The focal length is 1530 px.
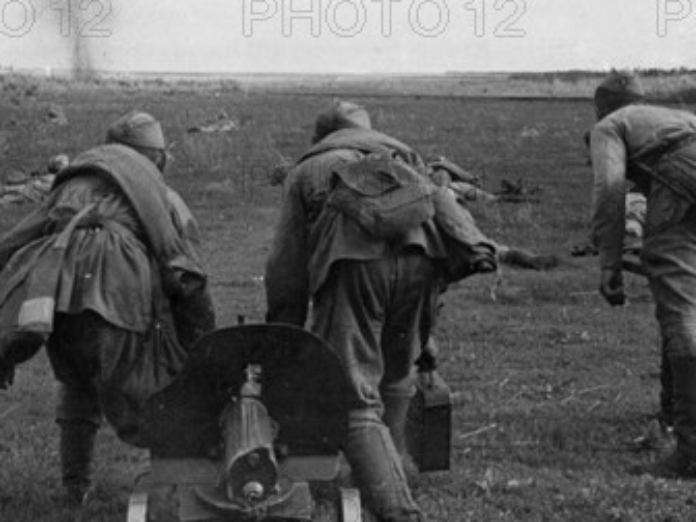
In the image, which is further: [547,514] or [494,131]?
[494,131]

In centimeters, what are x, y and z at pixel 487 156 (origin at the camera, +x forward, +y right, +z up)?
(2956, 272, 203)

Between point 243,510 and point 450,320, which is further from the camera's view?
point 450,320

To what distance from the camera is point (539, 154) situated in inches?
1173

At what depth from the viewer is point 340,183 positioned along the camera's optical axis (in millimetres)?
7517

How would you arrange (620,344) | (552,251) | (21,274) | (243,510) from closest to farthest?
(243,510) → (21,274) → (620,344) → (552,251)

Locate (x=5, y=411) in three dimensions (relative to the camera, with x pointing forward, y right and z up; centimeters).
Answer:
(1067, -234, -103)

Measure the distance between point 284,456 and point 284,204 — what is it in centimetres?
173

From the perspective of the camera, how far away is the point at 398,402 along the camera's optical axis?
812 centimetres

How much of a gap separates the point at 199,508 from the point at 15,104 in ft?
127

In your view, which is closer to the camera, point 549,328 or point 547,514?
point 547,514

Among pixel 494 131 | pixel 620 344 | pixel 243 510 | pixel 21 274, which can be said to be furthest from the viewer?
pixel 494 131

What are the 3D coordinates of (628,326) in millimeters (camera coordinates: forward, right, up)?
(13640, 2526, -590)

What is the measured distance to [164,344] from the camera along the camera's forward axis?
7.86 meters

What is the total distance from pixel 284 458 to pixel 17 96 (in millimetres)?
42808

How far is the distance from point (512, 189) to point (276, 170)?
4.07m

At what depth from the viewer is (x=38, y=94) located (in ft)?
168

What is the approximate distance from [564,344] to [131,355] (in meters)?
5.91

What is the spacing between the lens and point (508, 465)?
29.6 feet

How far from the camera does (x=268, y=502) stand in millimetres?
6395

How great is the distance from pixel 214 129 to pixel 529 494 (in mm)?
25488

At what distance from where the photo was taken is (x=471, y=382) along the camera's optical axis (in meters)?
11.4

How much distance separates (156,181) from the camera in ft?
26.2
